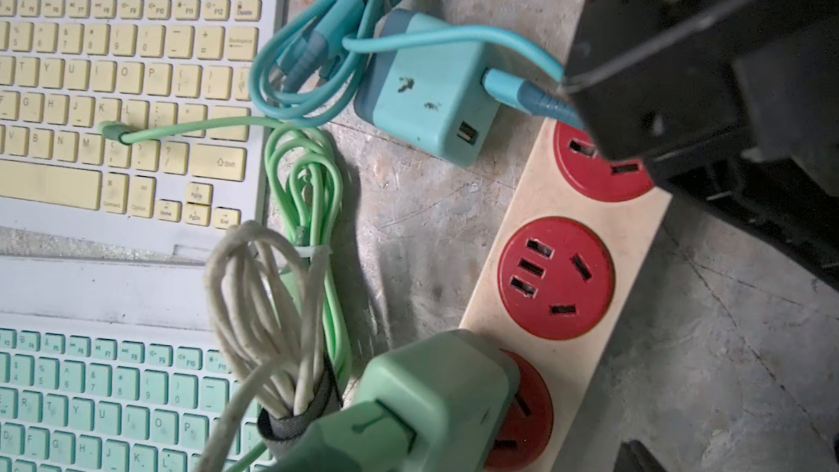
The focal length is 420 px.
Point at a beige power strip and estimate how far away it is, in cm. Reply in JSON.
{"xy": [626, 223], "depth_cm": 13.1}
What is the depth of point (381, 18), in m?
0.163
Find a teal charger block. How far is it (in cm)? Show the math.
Pixel: (422, 98)
Edge pixels: (373, 58), (494, 116)
Span in pixels = sqrt((494 - 373)^2 + (116 - 58)^2) = 134 px
Real span ≈ 4.8 cm
Depth = focal length * real span / span in pixels = 420 * 4.8 / 134 = 15.0 cm
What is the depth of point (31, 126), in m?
0.220
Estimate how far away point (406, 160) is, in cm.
17.9
